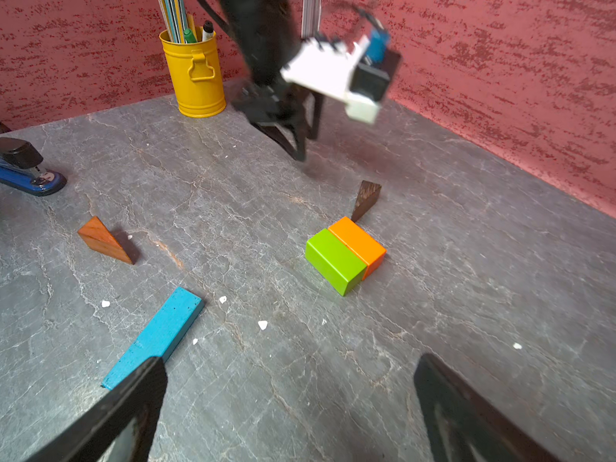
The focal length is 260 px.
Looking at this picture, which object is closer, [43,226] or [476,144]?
[43,226]

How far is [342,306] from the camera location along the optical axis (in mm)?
270

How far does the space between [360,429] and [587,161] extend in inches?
18.90

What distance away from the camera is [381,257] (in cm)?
28.2

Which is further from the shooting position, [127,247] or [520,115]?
[520,115]

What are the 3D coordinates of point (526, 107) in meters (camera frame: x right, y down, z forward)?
(0.343, -0.182, 0.437)

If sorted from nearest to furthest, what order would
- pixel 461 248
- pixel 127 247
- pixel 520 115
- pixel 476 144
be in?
pixel 127 247 < pixel 461 248 < pixel 520 115 < pixel 476 144

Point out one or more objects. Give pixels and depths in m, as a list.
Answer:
- blue bar (156, 338): 0.217 m
- blue stapler (9, 165): 0.309 m
- yellow pencil cup (197, 76): 0.425 m

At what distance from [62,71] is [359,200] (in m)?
0.605

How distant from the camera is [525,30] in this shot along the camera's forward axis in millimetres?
399

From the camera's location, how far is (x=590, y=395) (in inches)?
9.62

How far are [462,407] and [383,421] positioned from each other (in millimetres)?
167

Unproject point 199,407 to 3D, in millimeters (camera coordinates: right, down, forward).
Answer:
(-88, 132, 203)

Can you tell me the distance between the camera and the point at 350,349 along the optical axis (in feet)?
0.805

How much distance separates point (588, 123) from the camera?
39.2 cm

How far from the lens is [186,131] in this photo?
0.442m

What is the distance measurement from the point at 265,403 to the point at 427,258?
22.8 cm

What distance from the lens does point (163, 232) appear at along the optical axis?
0.304 m
